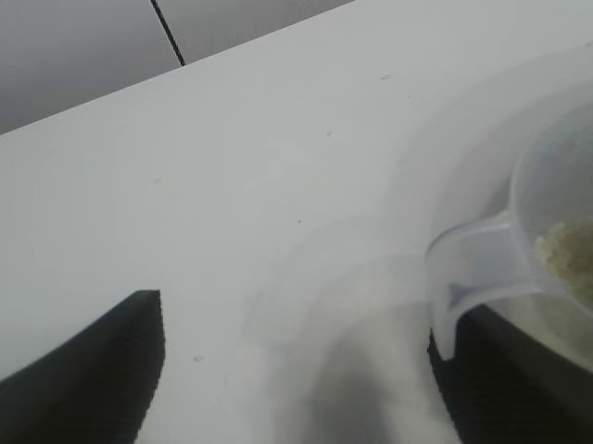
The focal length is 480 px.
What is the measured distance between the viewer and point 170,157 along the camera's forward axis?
0.280 m

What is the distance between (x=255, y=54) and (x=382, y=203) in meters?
0.177

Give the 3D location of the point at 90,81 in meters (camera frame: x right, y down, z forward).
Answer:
(-0.174, -0.105, 0.394)

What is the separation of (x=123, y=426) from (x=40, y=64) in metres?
0.358

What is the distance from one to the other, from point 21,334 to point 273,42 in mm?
242

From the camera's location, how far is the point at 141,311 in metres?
0.106

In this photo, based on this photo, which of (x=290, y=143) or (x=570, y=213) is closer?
(x=570, y=213)

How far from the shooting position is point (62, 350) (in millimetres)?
90

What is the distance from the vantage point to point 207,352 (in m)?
0.186

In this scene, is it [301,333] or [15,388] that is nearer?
[15,388]

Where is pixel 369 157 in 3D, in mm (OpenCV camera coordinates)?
(33, -26, 237)

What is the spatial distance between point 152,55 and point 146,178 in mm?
170

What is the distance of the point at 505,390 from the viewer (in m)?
0.086

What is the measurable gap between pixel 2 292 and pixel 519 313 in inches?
9.17

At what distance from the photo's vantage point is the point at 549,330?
164 millimetres

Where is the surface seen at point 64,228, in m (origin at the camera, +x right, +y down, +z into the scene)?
(-0.128, 0.010, 0.259)

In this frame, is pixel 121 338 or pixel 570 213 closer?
pixel 121 338

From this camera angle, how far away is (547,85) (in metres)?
0.238

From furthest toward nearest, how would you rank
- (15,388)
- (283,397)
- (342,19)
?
(342,19), (283,397), (15,388)

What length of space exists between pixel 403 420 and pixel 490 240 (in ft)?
0.258

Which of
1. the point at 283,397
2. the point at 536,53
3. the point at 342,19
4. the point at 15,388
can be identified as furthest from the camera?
the point at 342,19

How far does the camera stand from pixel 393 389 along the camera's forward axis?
0.522 feet

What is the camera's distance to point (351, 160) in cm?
24.0
